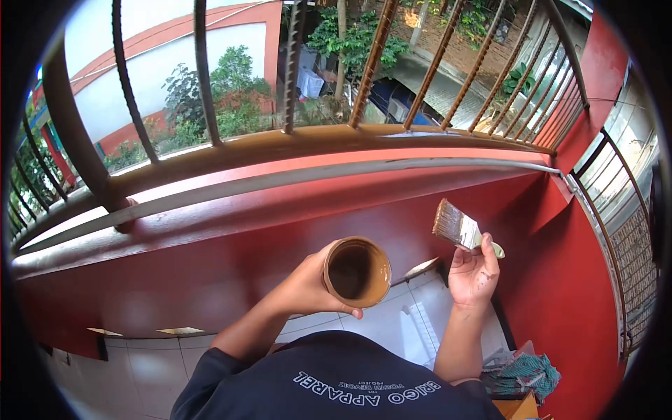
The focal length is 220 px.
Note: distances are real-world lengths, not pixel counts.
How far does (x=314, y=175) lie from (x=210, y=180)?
0.16 meters

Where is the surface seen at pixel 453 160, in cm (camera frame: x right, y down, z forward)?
(25.8, -12.0, 42.0)

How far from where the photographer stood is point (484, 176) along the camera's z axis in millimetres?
481

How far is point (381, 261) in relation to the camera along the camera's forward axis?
27.6cm

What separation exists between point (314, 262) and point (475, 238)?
23.7 cm

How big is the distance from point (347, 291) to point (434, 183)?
0.911 feet

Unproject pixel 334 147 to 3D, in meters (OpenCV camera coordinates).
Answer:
(-0.003, -0.094, 0.292)

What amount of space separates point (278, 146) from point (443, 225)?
23.8 cm

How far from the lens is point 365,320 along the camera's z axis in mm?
1375

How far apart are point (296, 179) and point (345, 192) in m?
0.08

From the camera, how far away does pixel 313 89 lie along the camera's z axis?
6.25 m

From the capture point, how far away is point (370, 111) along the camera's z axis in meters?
6.69

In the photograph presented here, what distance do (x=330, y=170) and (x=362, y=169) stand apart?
0.05 metres

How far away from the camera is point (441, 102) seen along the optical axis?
16.245 ft

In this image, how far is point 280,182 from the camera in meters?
0.31

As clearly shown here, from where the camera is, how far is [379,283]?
0.27m

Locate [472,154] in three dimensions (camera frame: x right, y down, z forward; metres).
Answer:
(0.347, -0.154, 0.458)

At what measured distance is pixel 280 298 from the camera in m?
0.27
